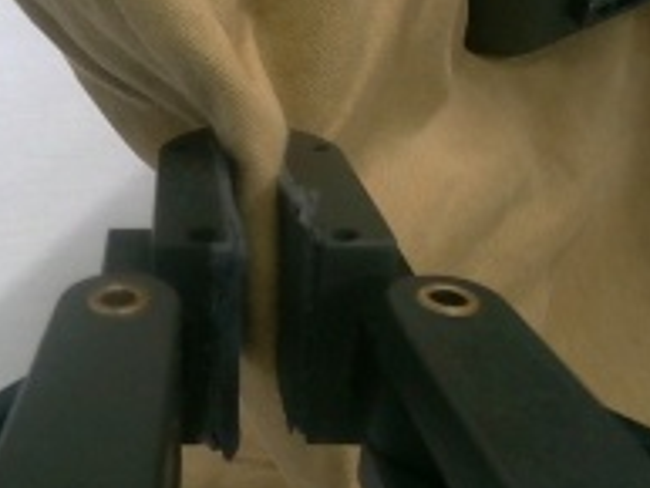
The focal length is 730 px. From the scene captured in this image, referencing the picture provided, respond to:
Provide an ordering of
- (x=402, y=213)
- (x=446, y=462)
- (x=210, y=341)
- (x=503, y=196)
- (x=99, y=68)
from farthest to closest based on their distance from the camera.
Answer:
(x=503, y=196) > (x=402, y=213) > (x=99, y=68) > (x=210, y=341) > (x=446, y=462)

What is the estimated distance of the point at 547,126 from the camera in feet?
0.57

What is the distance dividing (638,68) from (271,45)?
108 millimetres

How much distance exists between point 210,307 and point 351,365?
1.8 cm

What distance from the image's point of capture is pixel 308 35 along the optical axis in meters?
0.12

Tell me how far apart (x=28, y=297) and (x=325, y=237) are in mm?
134

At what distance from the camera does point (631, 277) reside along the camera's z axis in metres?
0.19

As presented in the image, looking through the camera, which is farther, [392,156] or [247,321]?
[392,156]

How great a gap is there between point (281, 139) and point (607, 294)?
115 mm

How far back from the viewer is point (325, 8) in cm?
11.4

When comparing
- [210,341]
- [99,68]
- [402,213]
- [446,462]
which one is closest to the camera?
[446,462]

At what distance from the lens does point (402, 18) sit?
0.13 m

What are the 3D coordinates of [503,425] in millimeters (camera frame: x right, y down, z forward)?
(14, 15, 61)

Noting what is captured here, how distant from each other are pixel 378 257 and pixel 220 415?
27mm

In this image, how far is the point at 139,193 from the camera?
224mm

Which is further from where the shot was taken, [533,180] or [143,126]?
[533,180]

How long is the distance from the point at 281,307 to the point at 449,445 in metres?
0.04

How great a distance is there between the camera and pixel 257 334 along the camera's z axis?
3.87 inches

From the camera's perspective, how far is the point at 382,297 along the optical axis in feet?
0.26

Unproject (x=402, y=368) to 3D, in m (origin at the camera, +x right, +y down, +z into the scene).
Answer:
(0.007, 0.012, 0.072)

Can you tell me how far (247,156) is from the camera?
99mm

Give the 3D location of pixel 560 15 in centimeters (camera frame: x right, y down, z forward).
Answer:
(4.6, -4.5, 15.7)

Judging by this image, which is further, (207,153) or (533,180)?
(533,180)
